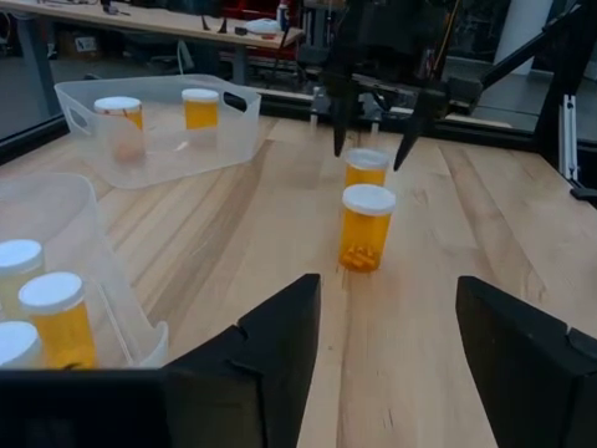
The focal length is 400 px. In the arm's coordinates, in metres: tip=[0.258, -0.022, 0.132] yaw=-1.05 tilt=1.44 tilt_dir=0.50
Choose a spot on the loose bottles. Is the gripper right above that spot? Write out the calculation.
Loose bottles: pixel (367, 227)
Spot straight below the gripper: below the image
Error right in the image ≈ 0.008 m
Error up in the image ≈ 0.207 m
Image right, in the arm's axes = (cos(yaw), sin(yaw)) = (cos(-1.05), sin(-1.05)) = (0.498, -0.867)
Image up, in the arm's axes = (-sin(yaw), cos(yaw)) = (0.867, 0.498)
Move = error right · image right + error up · image up = 0.008 · (0.498, -0.867) + 0.207 · (0.867, 0.498) = (0.183, 0.096) m
Goal = tip + move = (0.258, -0.022) + (0.183, 0.096) = (0.441, 0.074) m
Length of the move = √(0.183² + 0.096²) = 0.207 m
Lined up (within 0.02 m)? 0.207 ≥ 0.02, so no
